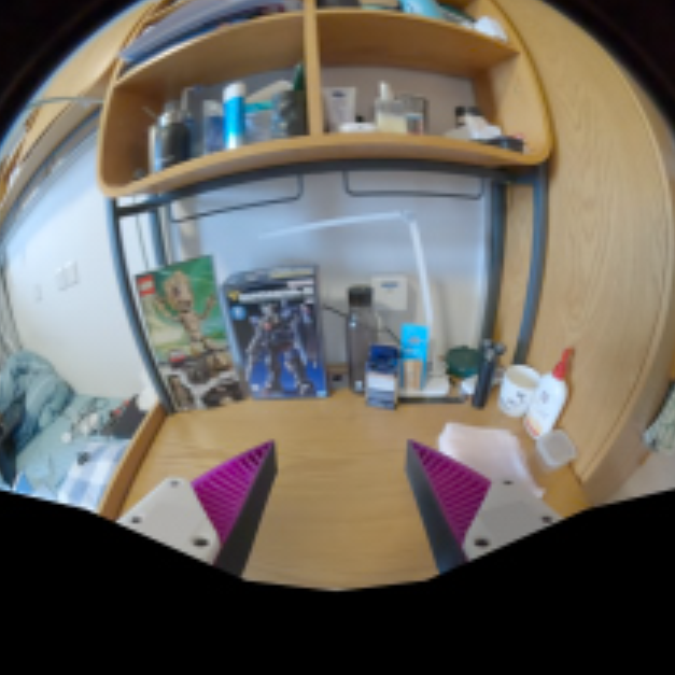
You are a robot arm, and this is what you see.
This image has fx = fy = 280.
Please report the distance between the lens and point (369, 289). I need it in centimetres.
58.5 cm
Which object, point (427, 166) or point (408, 276), has more distance to the camera?
Point (408, 276)
How far away from the viewer does point (285, 227) sit? I need it in centimetres.
65.9 cm
